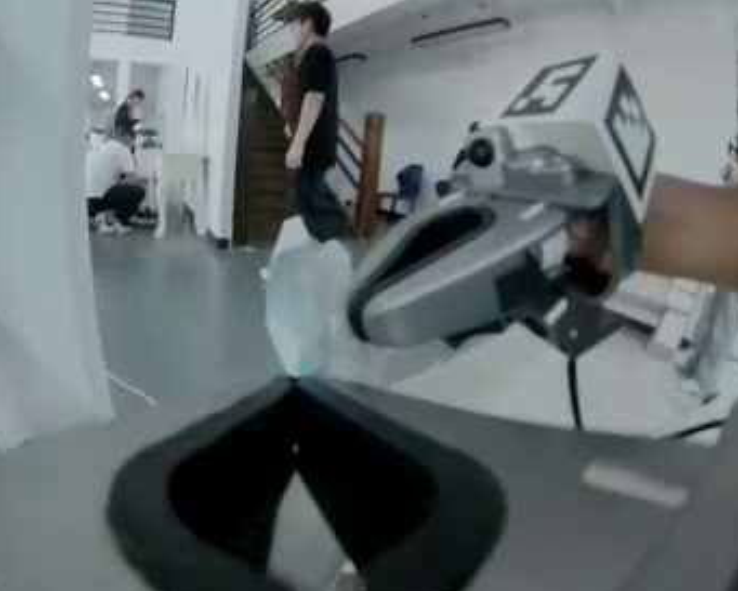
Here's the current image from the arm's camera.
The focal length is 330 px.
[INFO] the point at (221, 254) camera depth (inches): 89.5
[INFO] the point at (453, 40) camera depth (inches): 109.4
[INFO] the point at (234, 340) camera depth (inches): 54.7
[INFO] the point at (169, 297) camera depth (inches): 61.3
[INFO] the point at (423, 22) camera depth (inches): 118.2
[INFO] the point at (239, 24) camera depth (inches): 67.1
